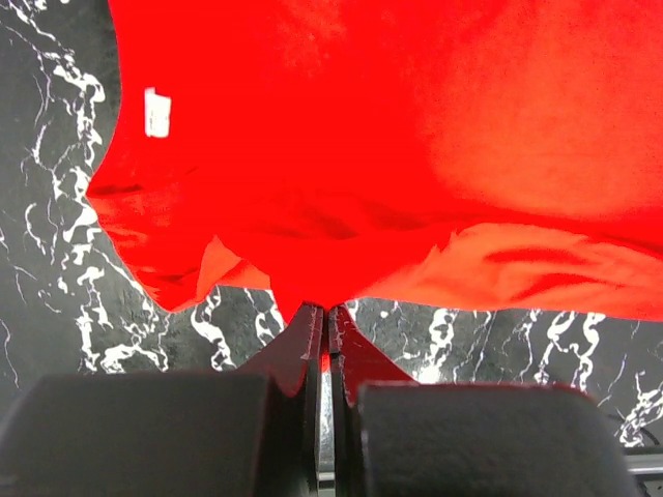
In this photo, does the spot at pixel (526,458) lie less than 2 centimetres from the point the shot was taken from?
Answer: No
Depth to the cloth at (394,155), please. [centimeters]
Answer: Roughly 30.7 centimetres
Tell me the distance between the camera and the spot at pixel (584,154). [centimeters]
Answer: Roughly 33.2 centimetres
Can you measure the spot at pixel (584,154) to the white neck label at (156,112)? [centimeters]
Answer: Roughly 33.0 centimetres
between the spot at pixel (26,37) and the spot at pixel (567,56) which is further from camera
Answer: The spot at pixel (567,56)
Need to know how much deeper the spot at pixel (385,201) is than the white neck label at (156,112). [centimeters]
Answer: Roughly 6.8 centimetres
